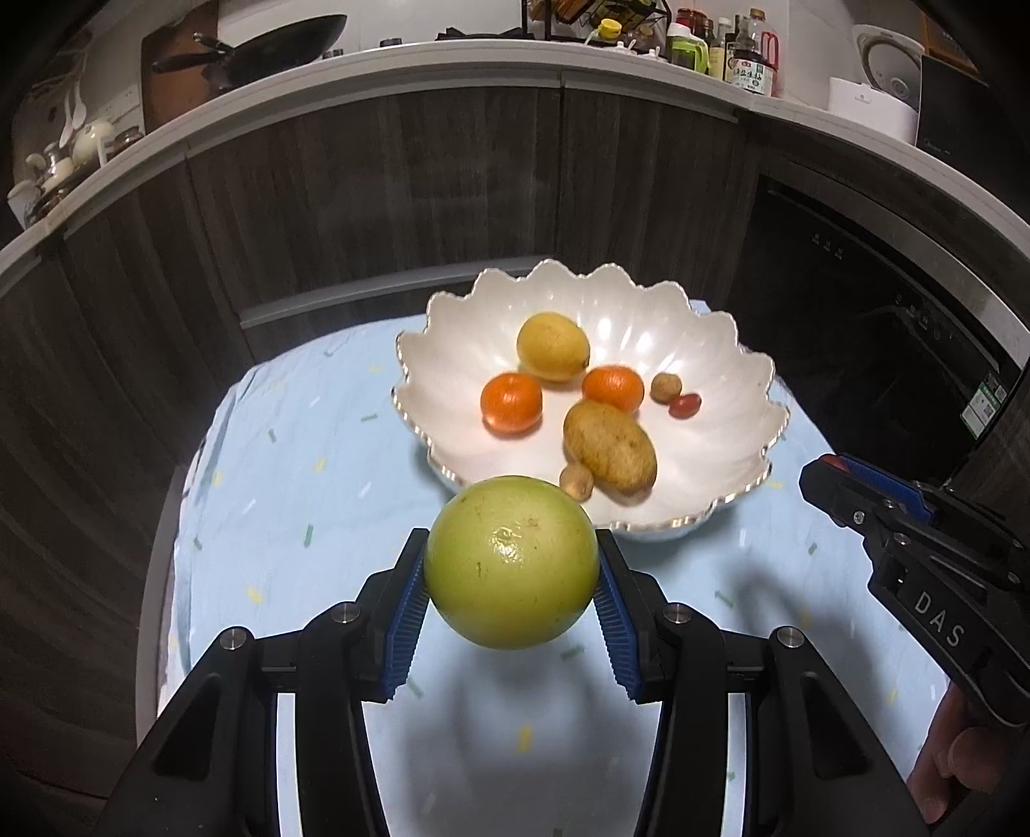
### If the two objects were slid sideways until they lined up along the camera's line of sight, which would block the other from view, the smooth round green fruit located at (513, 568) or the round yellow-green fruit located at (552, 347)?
The smooth round green fruit

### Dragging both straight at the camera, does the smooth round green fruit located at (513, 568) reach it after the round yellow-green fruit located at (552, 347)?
No

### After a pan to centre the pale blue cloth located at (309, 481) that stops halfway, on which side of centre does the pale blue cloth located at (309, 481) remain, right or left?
Left

